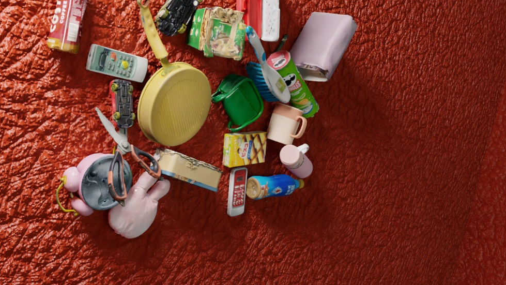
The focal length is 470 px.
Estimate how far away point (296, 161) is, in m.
1.342
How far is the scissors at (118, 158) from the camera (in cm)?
99.4
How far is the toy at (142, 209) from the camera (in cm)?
107.3
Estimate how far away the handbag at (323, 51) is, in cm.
137.4
